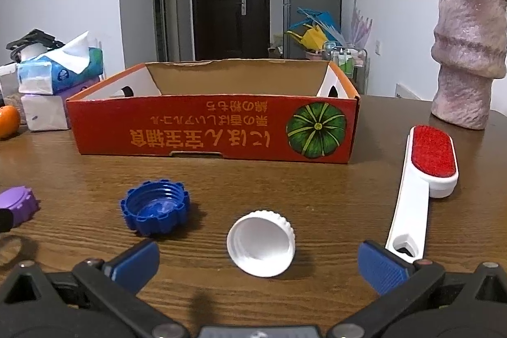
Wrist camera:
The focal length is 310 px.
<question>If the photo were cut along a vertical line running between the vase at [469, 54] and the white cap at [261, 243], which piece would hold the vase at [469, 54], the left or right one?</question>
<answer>Right.</answer>
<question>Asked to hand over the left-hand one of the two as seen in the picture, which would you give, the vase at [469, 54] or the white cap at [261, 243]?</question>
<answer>The white cap.</answer>
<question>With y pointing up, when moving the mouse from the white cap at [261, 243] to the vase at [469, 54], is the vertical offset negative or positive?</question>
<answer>Positive.</answer>
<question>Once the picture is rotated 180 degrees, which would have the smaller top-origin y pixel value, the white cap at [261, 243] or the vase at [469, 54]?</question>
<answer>The white cap.</answer>
